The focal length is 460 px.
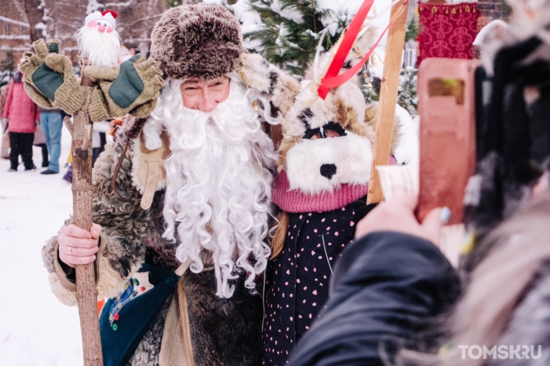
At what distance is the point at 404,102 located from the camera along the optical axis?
4164 millimetres

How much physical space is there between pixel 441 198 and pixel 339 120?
3.39 feet

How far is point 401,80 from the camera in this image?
4.59 m

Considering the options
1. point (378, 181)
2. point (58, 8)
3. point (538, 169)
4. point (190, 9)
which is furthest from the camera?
point (58, 8)

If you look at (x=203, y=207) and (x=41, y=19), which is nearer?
(x=203, y=207)

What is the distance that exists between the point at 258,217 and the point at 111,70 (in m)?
0.76

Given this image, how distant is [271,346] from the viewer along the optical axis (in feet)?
5.81

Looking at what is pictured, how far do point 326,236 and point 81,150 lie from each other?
2.85 feet

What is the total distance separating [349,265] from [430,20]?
3.49 metres

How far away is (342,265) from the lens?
663 millimetres

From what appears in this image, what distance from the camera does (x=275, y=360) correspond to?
1.75m

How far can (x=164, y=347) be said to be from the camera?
1.96 metres

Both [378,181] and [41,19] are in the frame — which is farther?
[41,19]

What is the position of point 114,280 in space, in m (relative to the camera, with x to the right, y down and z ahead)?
(-0.62, 0.38, 1.79)

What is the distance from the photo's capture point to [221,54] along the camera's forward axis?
172 centimetres

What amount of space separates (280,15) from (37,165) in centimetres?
825

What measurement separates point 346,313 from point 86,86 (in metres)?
1.26

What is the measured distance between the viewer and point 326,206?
165 cm

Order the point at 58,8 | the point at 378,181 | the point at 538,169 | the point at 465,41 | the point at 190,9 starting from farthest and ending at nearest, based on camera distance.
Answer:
the point at 58,8
the point at 465,41
the point at 190,9
the point at 378,181
the point at 538,169

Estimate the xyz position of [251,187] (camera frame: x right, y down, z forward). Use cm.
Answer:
(-9, 2, 183)

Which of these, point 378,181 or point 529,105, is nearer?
point 529,105

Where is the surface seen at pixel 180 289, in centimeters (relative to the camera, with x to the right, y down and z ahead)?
(-40, 44, 193)

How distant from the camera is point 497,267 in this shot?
1.69ft
